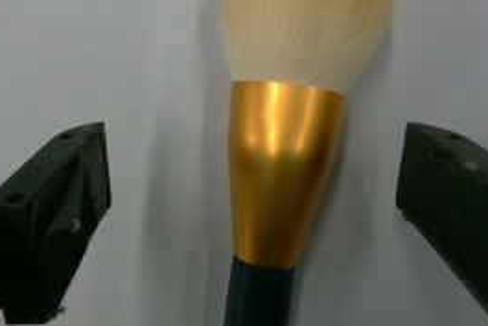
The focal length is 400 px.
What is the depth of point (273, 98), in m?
0.100
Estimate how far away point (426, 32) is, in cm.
12.1
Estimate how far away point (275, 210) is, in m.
0.101
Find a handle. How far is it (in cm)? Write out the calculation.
Position in the image: (258, 284)
Edge pixels: (229, 297), (289, 304)
Apparent size = √((289 - 229)² + (304 - 297)²) = 60 px
Actual size ≈ 1.6 cm
Depth = focal length · actual size / apparent size = 400 · 1.6 / 60 = 10.7 cm
